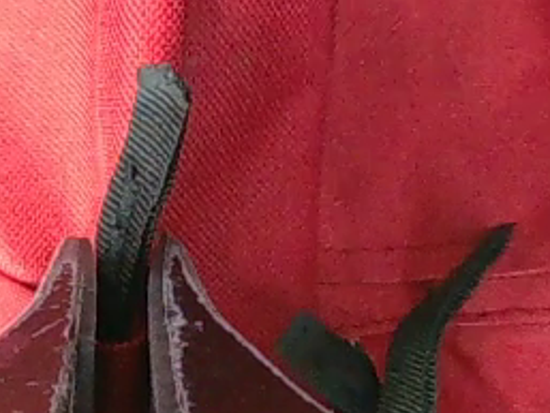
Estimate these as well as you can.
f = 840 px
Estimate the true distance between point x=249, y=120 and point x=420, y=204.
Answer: 5.4 centimeters.
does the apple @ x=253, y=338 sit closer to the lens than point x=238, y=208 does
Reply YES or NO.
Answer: Not in frame.
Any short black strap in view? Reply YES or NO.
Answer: YES.
